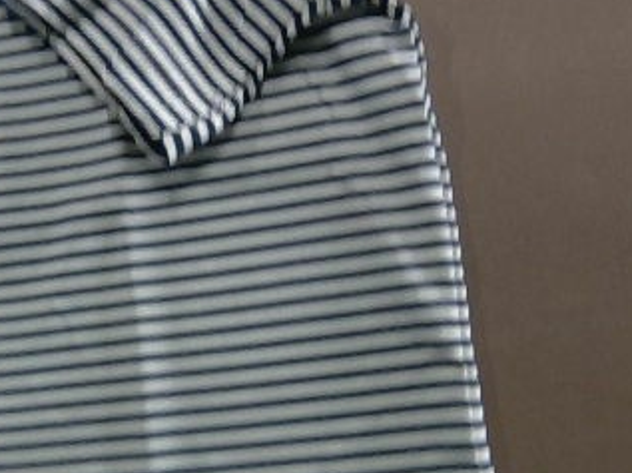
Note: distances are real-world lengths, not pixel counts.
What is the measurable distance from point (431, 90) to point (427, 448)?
116mm

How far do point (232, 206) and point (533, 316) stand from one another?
104mm

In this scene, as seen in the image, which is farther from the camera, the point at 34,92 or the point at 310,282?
the point at 34,92

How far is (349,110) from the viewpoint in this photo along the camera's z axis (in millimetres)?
312

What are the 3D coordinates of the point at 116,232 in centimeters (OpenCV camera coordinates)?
(-6.9, -0.1, 31.5)

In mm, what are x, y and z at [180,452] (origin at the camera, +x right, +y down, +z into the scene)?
(-45, 71, 301)

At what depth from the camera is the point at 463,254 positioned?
0.299m

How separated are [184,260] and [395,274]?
7.1cm

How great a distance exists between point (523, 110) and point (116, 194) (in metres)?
0.139

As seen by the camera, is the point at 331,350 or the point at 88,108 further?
the point at 88,108

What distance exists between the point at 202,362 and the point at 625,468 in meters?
0.136

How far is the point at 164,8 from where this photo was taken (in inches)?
12.58

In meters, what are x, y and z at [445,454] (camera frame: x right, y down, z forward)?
(0.041, 0.068, 0.290)

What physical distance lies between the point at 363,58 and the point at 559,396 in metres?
0.126

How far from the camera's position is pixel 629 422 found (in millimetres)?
286

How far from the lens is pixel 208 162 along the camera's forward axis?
314mm

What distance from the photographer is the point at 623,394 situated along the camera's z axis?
0.288 metres

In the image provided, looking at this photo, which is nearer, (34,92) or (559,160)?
(559,160)

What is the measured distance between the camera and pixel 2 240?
1.053 feet

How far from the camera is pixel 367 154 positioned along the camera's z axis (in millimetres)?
308

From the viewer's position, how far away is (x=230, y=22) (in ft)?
1.045
